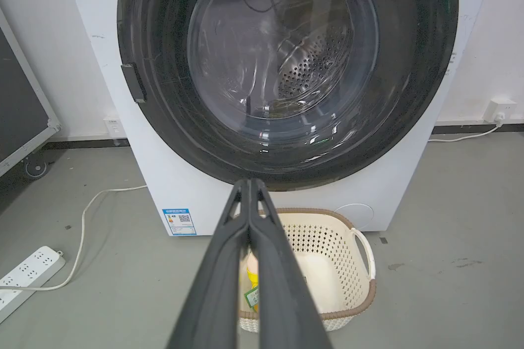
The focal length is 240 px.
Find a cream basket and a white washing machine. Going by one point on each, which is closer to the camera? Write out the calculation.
Cream basket: pixel (323, 234), depth ≈ 59.6 cm
White washing machine: pixel (283, 92), depth ≈ 46.2 cm
Comparison: 46.2 < 59.6
Closer to the camera: white washing machine
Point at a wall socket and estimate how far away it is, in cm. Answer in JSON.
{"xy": [501, 105], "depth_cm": 95.2}
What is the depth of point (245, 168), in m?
0.470
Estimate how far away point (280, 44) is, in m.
0.412
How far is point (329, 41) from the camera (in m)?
0.404
